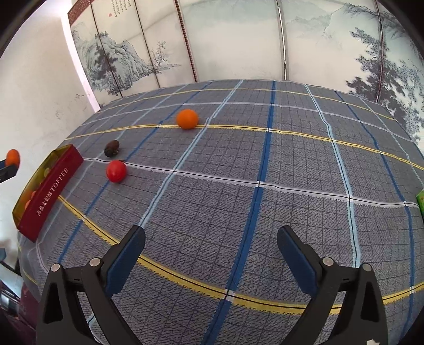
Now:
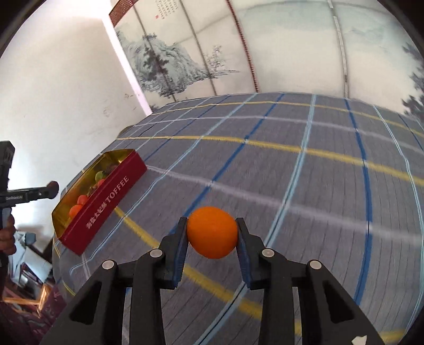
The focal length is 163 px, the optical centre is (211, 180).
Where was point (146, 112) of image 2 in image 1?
[96, 111]
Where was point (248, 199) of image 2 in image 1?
[147, 170]
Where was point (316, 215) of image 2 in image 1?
[201, 176]
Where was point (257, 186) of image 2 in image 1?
[157, 159]
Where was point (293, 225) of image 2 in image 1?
[178, 186]
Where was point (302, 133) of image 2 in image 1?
[212, 112]
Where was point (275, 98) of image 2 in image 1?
[202, 86]
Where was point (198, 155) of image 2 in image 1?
[120, 143]
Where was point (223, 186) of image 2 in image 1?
[131, 163]
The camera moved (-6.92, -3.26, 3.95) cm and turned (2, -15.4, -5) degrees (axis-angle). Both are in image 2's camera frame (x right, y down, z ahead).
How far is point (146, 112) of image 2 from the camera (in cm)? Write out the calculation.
Same point in image 1: (96, 111)
Lens distortion: too large to triangulate
Depth ~ 179.6 cm
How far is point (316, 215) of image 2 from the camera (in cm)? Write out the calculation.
Same point in image 1: (201, 176)
Lens distortion: too large to triangulate
Depth ~ 13.8 cm
